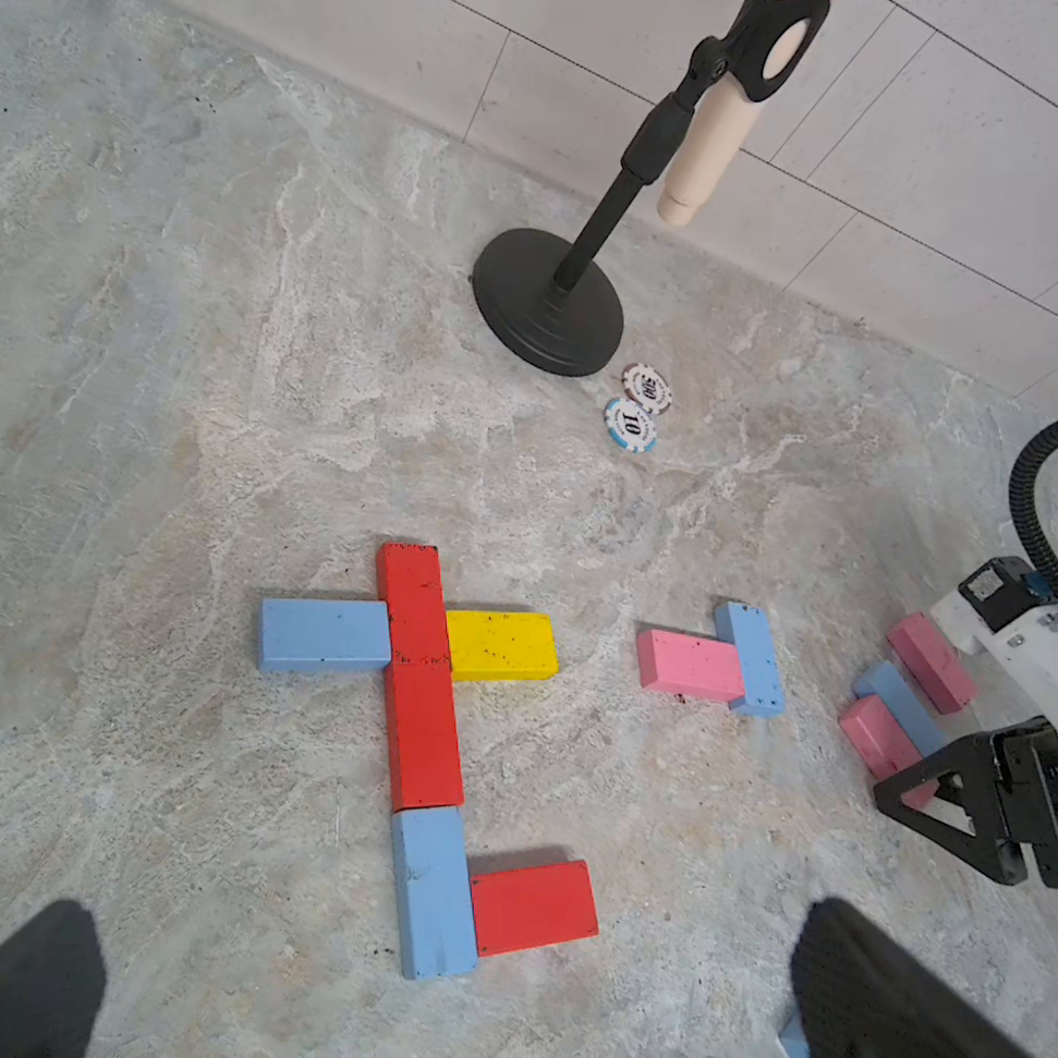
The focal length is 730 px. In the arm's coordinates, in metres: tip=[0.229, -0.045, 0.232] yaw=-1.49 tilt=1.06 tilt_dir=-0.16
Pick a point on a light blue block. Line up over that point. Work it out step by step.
Light blue block: at (433, 888)
Going straight down, the gripper lands at: (221, 958)
Gap right in the image ≈ 0.080 m
Gap up in the image ≈ 0.023 m
Image right, in the arm's axes = (cos(yaw), sin(yaw)) = (cos(-1.49), sin(-1.49)) = (0.081, -0.997)
Image up, in the arm's axes = (-sin(yaw), cos(yaw)) = (0.997, 0.081)
Move = gap right × image right + gap up × image up = 0.080 × (0.081, -0.997) + 0.023 × (0.997, 0.081) = (0.029, -0.078) m
Target = tip + move = (0.229, -0.045) + (0.029, -0.078) = (0.258, -0.123) m
Distance to move = √(0.029² + (-0.078)²) = 0.083 m
Lined up already (within 0.02 m)? 0.083 ≥ 0.02, so no
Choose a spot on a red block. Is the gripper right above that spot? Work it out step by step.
Red block: at (534, 906)
Going straight down, the gripper lands at: (221, 958)
Gap right in the image ≈ 0.128 m
Gap up in the image ≈ 0.018 m
Image right, in the arm's axes = (cos(yaw), sin(yaw)) = (cos(-1.49), sin(-1.49)) = (0.081, -0.997)
Image up, in the arm's axes = (-sin(yaw), cos(yaw)) = (0.997, 0.081)
Move = gap right × image right + gap up × image up = 0.128 × (0.081, -0.997) + 0.018 × (0.997, 0.081) = (0.028, -0.126) m
Target = tip + move = (0.229, -0.045) + (0.028, -0.126) = (0.257, -0.171) m
Distance to move = √(0.028² + (-0.126)²) = 0.129 m
Lined up (within 0.02 m)? 0.129 ≥ 0.02, so no
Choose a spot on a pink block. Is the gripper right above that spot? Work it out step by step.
Pink block: at (688, 665)
Going straight down, the gripper lands at: (221, 958)
Gap right in the image ≈ 0.229 m
Gap up in the image ≈ 0.131 m
Image right, in the arm's axes = (cos(yaw), sin(yaw)) = (cos(-1.49), sin(-1.49)) = (0.081, -0.997)
Image up, in the arm's axes = (-sin(yaw), cos(yaw)) = (0.997, 0.081)
Move = gap right × image right + gap up × image up = 0.229 × (0.081, -0.997) + 0.131 × (0.997, 0.081) = (0.149, -0.218) m
Target = tip + move = (0.229, -0.045) + (0.149, -0.218) = (0.378, -0.263) m
Distance to move = √(0.149² + (-0.218)²) = 0.264 m
Lined up (within 0.02 m)? 0.264 ≥ 0.02, so no
